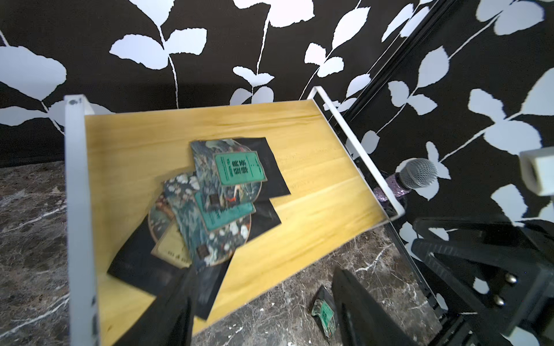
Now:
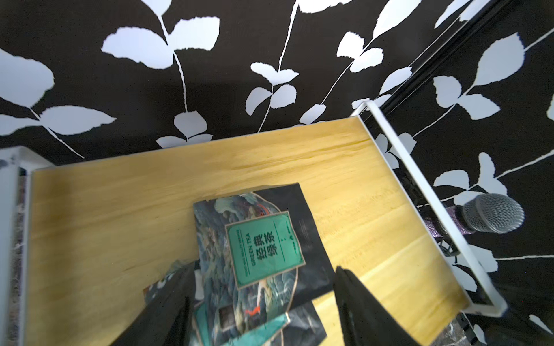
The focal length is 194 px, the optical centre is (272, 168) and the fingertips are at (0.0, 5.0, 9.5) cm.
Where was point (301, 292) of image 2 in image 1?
[263, 194]
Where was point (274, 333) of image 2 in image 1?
[245, 214]
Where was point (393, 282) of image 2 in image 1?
[331, 200]
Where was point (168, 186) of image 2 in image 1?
[173, 131]
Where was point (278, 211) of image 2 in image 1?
[249, 150]
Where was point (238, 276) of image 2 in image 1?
[221, 180]
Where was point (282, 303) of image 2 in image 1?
[250, 198]
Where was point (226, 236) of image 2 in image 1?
[213, 159]
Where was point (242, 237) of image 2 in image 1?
[224, 161]
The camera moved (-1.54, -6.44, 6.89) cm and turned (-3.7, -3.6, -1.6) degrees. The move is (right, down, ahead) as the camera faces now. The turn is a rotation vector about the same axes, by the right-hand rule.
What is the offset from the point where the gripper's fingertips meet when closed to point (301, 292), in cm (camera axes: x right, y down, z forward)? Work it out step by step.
In image 1: (263, 194)
Lens distortion: small
Without the rotation = (263, 194) rotated by (3.7, 3.6, 1.6) degrees = (275, 181)
Shift in y = 181 - 292 = -111 px
Pixels from centre = 181 - 168 = 13 px
Depth = (focal length × move down - pixels from centre × move ahead) / shift = (194 × (-6.44) - 13 × 6.89) / (-111) = (-1249.36 - 89.57) / (-111) = -1338.93 / (-111) = 12.1 cm
Right of the camera ≈ 1.8 cm
Down from the camera ≈ 7.3 cm
Offset = (right, down, depth) - fingertips = (1.8, 7.3, 12.1) - (0.0, 5.0, 9.5) = (1.8, 2.3, 2.6) cm
Between the fingers? no
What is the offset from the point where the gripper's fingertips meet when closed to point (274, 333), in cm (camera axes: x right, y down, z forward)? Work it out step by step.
In image 1: (245, 214)
Lens distortion: small
Without the rotation = (245, 214) rotated by (3.7, 3.6, 1.6) degrees = (257, 200)
Shift in y = 200 - 333 = -133 px
Pixels from centre = 200 - 168 = 32 px
Depth = (focal length × move down - pixels from centre × move ahead) / shift = (194 × (-6.44) - 32 × 6.89) / (-133) = (-1249.36 - 220.48) / (-133) = -1469.84 / (-133) = 11.1 cm
Right of the camera ≈ 0.1 cm
Down from the camera ≈ 8.9 cm
Offset = (right, down, depth) - fingertips = (0.1, 8.9, 11.1) - (0.0, 5.0, 9.5) = (0.1, 3.9, 1.6) cm
Between the fingers? no
